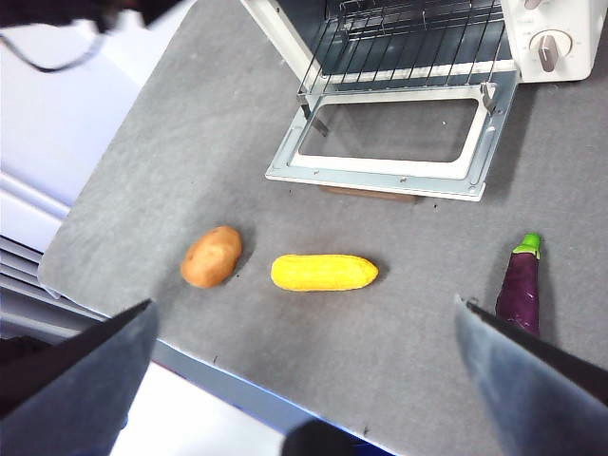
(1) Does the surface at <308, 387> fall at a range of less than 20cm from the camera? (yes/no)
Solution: No.
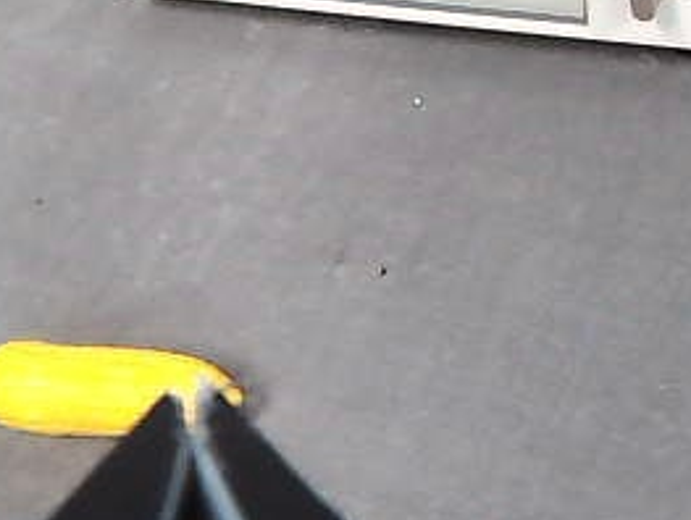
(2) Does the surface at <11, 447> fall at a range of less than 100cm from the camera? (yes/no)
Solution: Yes.
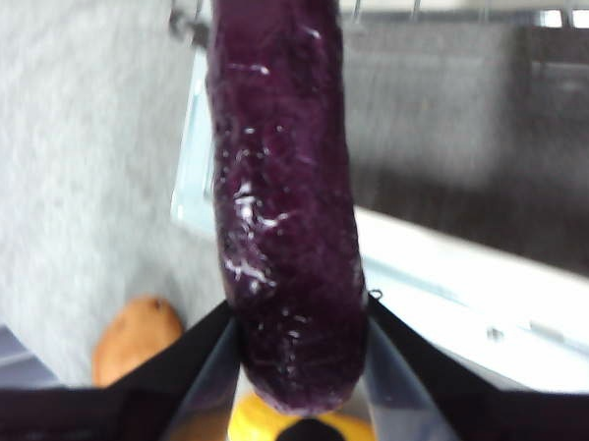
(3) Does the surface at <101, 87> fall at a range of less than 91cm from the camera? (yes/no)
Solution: Yes.
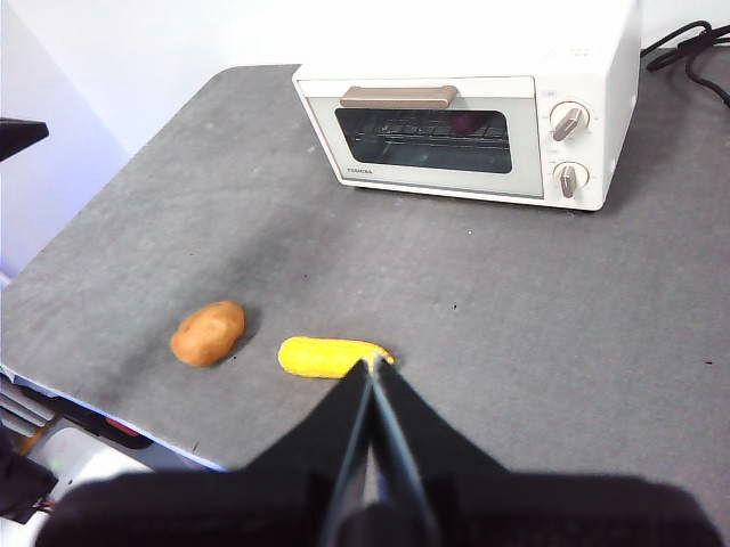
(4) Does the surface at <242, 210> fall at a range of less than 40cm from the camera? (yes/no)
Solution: No.
